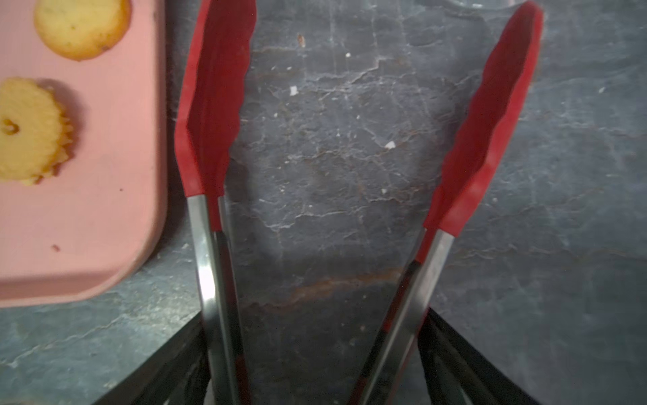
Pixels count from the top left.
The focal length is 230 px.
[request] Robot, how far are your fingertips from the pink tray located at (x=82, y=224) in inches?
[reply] Roughly 4.4 inches.
